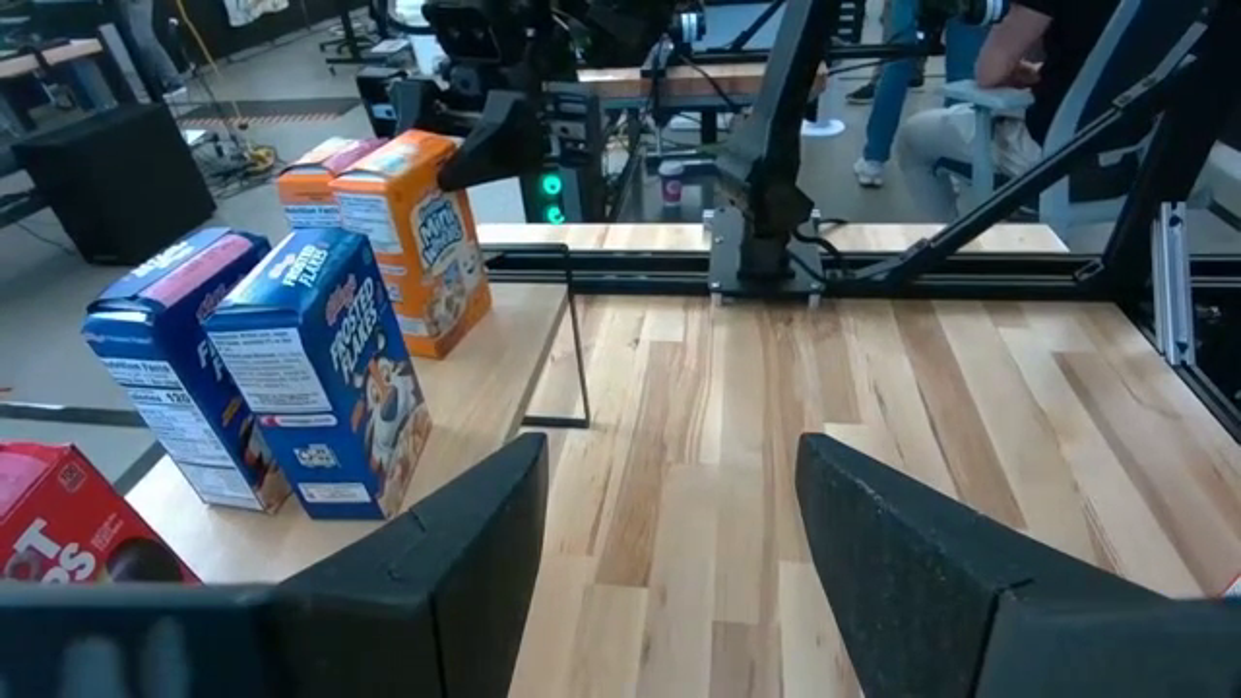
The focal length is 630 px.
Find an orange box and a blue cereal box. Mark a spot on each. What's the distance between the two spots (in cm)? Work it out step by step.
Orange box: pixel (313, 212), depth ≈ 37.2 cm
Blue cereal box: pixel (303, 330), depth ≈ 24.2 cm
Gap in the image plane ≈ 9.7 cm
Depth gap = 37.2 − 24.2 = 13.0 cm
Total distance = √(gap in the image plane² + depth gap²) = √(9.7² + 13.0²) = 16.2 cm
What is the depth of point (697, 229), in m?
0.853
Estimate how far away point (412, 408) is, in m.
0.332
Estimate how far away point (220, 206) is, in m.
3.424
